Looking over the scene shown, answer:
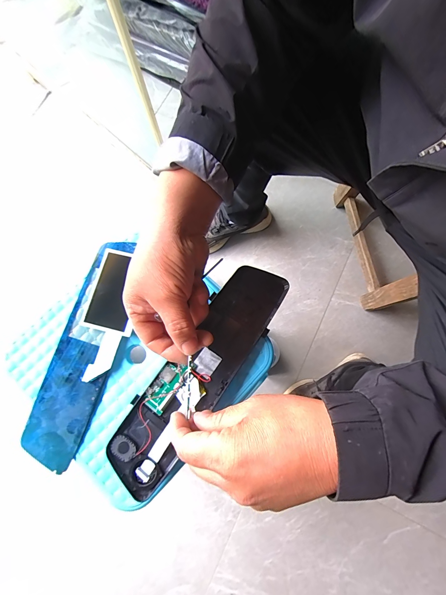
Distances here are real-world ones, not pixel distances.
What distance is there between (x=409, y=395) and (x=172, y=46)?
1.147 meters

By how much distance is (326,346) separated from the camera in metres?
0.791

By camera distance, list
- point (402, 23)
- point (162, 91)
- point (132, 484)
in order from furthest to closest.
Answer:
point (162, 91) → point (132, 484) → point (402, 23)

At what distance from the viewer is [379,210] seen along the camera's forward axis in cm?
42.3

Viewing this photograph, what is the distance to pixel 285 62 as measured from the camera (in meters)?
0.270

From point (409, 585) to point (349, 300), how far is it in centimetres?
72.4

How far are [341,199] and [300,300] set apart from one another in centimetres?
33.3

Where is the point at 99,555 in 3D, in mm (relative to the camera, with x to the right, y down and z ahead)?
(-311, 646, 678)

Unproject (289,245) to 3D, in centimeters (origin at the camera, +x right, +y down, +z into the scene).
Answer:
(21.0, -16.6, 85.8)

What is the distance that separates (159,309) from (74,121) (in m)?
1.164

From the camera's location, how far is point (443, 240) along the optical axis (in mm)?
214

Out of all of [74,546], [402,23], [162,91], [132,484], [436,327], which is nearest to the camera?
[402,23]

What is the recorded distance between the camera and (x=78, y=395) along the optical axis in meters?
0.327

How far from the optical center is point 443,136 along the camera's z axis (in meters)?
0.177

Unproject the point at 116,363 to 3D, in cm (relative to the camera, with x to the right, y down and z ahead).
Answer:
(-13.3, 8.2, 33.5)

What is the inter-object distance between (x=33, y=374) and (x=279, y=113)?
16.78 inches

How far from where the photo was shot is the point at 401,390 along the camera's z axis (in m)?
0.191

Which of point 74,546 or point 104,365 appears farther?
point 74,546

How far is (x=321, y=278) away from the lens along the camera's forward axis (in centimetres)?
83.4

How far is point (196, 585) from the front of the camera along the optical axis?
2.166 feet

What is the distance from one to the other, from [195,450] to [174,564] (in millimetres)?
724

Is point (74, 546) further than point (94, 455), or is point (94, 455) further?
point (74, 546)

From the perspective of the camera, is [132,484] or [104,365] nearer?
[132,484]
